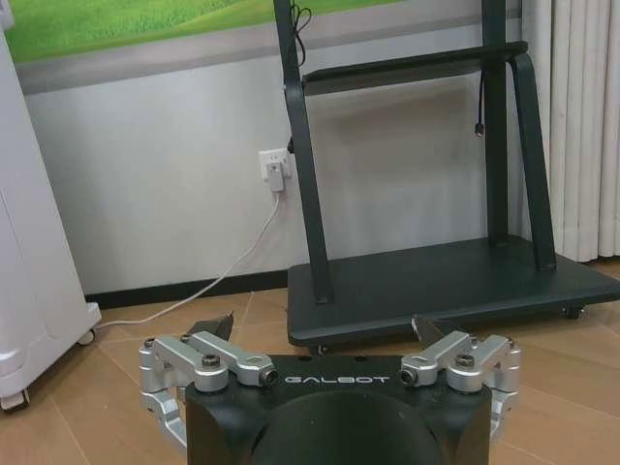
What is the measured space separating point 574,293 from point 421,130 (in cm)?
58.6

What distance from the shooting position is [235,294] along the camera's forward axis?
4.036 ft

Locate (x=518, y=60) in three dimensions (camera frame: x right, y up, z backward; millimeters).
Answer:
(477, 393, -841)

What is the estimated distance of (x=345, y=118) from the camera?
110.1 cm

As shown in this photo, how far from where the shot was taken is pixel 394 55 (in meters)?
1.051

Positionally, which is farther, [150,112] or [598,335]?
[150,112]

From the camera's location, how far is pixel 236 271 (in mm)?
1226

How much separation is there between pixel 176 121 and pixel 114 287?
580 millimetres

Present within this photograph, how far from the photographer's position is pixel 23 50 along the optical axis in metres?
1.056

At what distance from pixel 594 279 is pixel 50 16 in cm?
150.5

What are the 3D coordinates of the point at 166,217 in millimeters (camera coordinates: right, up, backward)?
(-435, 58, -1182)

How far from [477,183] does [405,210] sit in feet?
0.753

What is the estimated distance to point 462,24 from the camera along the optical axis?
3.407ft

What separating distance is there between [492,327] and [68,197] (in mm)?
1237

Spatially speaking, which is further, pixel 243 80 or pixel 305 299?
pixel 243 80

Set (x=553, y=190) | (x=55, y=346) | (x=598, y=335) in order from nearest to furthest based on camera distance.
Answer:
(x=598, y=335) < (x=55, y=346) < (x=553, y=190)

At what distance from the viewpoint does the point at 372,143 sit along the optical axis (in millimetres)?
1119

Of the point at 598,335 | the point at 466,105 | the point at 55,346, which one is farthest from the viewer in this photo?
the point at 466,105

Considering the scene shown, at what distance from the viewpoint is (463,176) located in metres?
1.143

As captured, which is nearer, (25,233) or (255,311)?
(25,233)

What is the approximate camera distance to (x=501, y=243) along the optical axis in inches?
42.30

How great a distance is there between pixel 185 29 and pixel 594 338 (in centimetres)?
123.1

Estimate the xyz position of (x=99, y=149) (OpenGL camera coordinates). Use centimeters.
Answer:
(-61.8, 25.9, -112.8)
